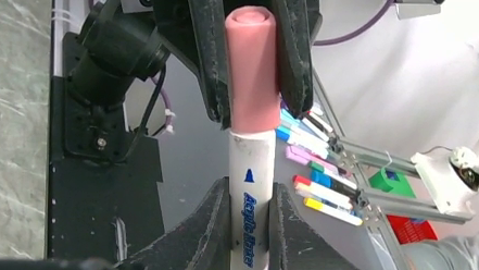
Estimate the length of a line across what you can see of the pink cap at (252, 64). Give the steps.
True size ≈ 3.2 cm
Endpoints: (249, 6), (256, 131)
Apparent size = √((256 − 249)² + (131 − 6)²) = 125 px
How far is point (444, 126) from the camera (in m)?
1.679
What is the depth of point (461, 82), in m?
1.458
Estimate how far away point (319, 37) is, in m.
1.081
